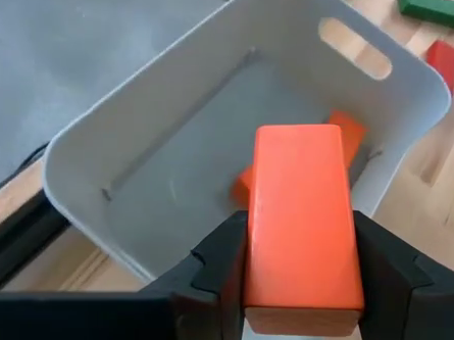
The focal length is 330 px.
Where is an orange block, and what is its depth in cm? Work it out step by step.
Pixel: (301, 214)
Opposite edges: (248, 230), (354, 230)
Size in pixels = 354 - 248 = 106 px
True size ≈ 2.9 cm
Depth = focal length × true size / size in pixels = 330 × 2.9 / 106 = 9.0 cm
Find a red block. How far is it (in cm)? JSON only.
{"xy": [441, 59], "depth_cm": 31.3}
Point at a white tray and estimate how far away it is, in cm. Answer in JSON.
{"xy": [143, 138], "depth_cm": 19.4}
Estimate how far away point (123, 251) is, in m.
0.192
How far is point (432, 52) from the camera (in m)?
0.321
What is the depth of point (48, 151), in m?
0.133
